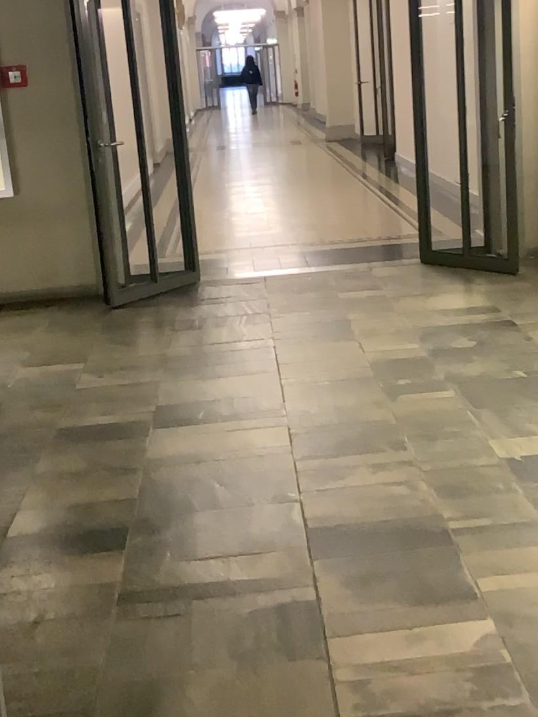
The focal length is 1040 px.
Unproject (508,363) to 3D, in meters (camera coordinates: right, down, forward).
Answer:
(1.14, 0.03, 4.90)

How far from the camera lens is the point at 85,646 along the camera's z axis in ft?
9.43

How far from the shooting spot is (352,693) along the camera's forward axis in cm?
257

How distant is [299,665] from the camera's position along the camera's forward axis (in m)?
2.71

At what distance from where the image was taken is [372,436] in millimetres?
4144

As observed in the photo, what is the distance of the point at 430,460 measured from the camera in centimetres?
387

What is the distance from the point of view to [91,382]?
16.5 ft

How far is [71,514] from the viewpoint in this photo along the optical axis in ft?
12.1

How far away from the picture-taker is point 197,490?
3790 millimetres

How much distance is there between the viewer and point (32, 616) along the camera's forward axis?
304 centimetres
